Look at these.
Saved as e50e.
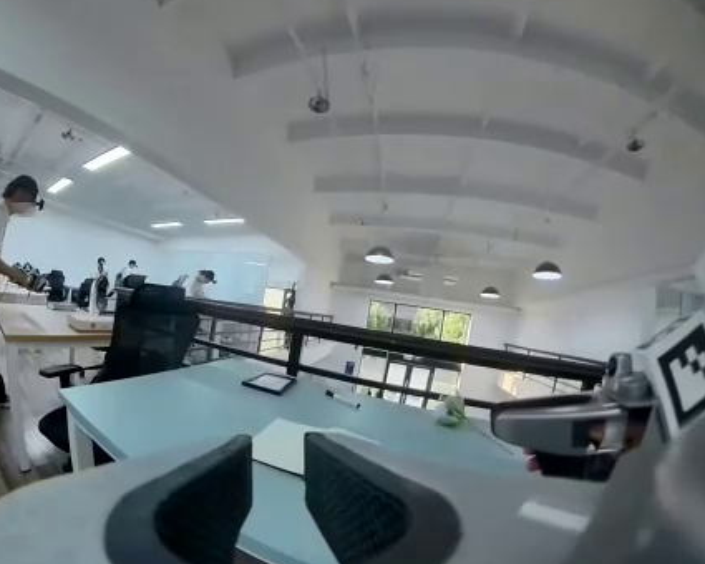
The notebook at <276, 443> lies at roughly 0.44 m from the camera.
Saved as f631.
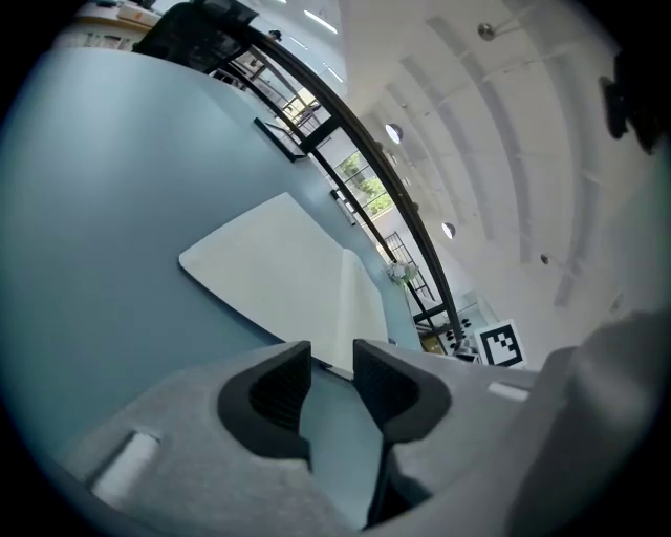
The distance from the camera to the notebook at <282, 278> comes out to 0.14 m.
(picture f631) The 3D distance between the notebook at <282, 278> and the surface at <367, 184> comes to 6.55 m.
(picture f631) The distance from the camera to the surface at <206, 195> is 0.11 m.
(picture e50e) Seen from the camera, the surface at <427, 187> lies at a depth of 4.41 m.
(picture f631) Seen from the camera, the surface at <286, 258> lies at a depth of 0.16 m.
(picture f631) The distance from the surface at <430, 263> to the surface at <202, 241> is 1.03 m.
